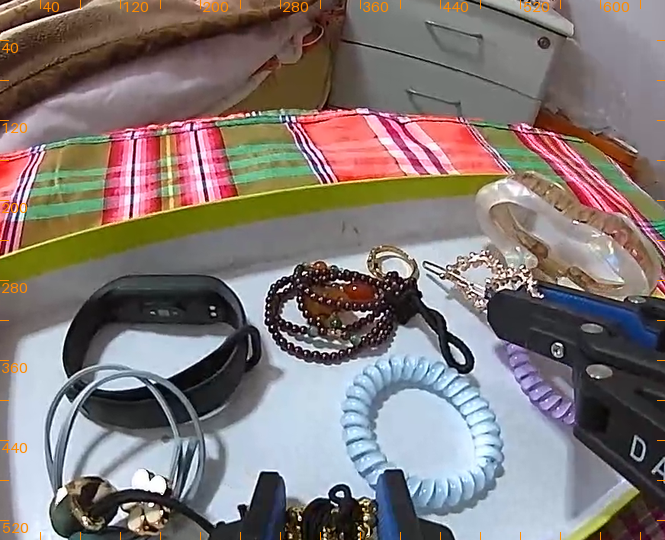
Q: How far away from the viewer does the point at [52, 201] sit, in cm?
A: approx. 20.4 cm
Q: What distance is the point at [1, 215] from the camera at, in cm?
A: approx. 19.0 cm
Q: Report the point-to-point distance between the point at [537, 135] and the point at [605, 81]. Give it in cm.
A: approx. 88.9 cm
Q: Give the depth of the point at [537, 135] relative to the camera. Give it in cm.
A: approx. 36.5 cm
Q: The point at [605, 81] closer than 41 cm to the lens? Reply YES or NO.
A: NO
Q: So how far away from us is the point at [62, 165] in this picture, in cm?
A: approx. 22.7 cm
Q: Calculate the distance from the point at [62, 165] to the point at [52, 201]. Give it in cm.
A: approx. 3.5 cm
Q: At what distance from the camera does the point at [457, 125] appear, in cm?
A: approx. 32.8 cm
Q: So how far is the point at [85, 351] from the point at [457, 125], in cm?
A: approx. 28.7 cm
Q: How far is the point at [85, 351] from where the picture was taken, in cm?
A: approx. 14.6 cm
